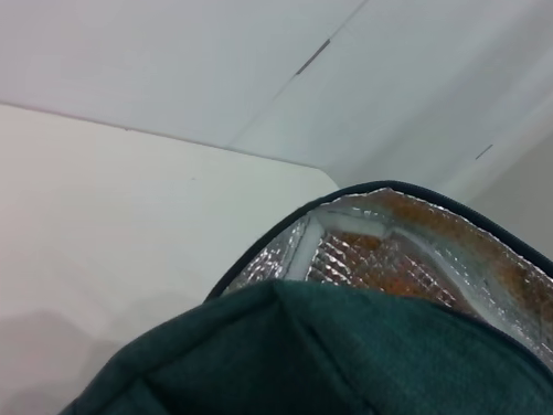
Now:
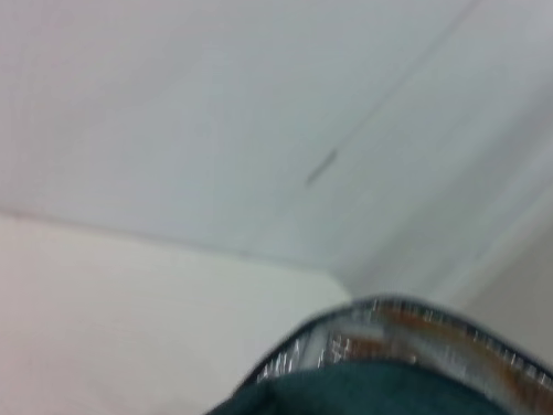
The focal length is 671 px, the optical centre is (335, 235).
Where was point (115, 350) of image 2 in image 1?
[79, 233]
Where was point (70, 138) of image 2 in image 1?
out of view
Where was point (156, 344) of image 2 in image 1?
[127, 228]
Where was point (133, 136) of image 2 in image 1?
out of view
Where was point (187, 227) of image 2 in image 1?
[162, 101]
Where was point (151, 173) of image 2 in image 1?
[116, 36]
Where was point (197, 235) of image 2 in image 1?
[174, 111]
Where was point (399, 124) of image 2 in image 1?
out of view
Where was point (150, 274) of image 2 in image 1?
[122, 152]
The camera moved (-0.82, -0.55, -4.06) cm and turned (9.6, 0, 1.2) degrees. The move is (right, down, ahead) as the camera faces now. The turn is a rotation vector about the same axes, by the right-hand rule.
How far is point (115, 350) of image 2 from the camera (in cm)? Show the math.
In image 1: (79, 233)
Lens distortion: small
Corrected for the turn = (79, 233) rotated by (-9.6, 0, -1.2) degrees = (77, 352)
Disparity in x = 77 - 115 = -38 px
Pixels from centre = 77 - 335 = -258 px
Depth = (focal length * move right - pixels from centre * move ahead) / disparity = (671 * (-0.82) - (-258) * (-4.06)) / (-38) = (-550.22 - 1047.48) / (-38) = -1597.7 / (-38) = 42.0 cm
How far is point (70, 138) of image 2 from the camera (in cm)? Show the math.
In image 1: out of view, so can't triangulate
Depth by eye ~ 41.3 cm
